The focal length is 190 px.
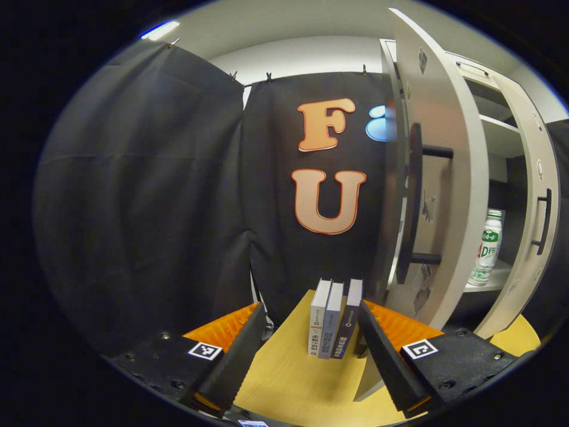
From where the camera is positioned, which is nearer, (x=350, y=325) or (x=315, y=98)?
(x=350, y=325)

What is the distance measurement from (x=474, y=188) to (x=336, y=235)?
2.433 ft

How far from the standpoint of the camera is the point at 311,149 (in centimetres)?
80.6

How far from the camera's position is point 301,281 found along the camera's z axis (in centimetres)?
88.7

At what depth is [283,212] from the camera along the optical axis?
34.83 inches

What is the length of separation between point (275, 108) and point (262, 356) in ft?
3.99

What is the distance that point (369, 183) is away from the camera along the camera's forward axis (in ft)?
2.35

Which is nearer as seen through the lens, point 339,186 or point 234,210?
point 339,186

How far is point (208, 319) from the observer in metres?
0.70

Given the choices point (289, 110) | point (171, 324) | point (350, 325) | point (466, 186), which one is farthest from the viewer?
point (289, 110)

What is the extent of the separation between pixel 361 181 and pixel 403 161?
0.46m

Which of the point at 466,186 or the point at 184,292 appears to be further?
the point at 184,292

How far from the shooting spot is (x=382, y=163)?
26.97 inches

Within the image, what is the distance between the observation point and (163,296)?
54.7cm

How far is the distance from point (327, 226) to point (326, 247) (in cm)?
10.9

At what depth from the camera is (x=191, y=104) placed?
623mm

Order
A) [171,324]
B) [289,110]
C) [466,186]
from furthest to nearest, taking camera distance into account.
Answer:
[289,110], [171,324], [466,186]

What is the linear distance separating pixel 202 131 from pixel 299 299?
103.4 cm

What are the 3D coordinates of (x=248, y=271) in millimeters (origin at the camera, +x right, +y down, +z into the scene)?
(-194, 337, 934)

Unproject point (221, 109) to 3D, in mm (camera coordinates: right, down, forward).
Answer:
(-331, -578, 775)

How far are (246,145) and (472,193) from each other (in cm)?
96.1

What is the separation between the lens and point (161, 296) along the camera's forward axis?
1.766ft

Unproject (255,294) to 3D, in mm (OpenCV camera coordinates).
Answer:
(-180, 523, 995)
